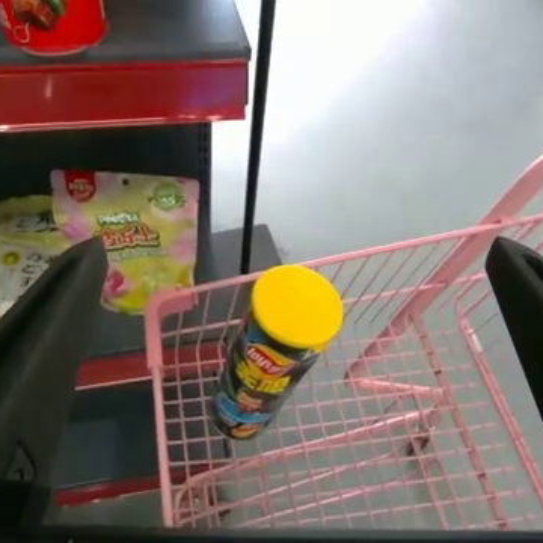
Looking at the yellow plastic lid @ 296,300, how wide is it (centimeters)?
7 centimetres
Give the depth of the can @ 290,329 relative to the camera. Give it in centimeters.
34 centimetres
